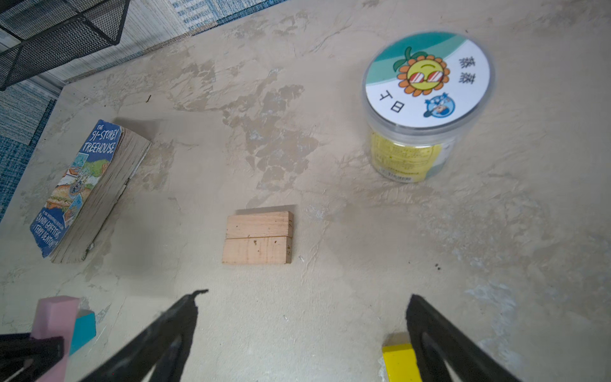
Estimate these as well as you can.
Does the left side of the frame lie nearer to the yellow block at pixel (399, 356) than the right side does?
no
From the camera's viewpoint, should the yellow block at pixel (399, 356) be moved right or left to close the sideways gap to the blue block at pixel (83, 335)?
left
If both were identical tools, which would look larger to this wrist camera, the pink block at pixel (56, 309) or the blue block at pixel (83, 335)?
the pink block
